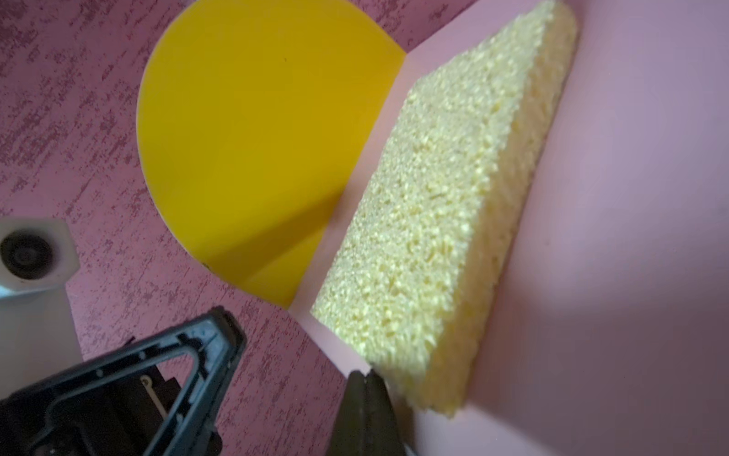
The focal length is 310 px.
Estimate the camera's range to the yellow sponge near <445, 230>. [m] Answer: 0.090m
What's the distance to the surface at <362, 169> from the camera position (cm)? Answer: 21.1cm
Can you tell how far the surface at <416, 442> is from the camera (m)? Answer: 0.088m
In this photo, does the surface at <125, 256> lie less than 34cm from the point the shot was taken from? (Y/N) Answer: N
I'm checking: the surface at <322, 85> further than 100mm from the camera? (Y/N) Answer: Y
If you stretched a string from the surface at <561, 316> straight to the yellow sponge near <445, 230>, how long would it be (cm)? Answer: 3.4cm
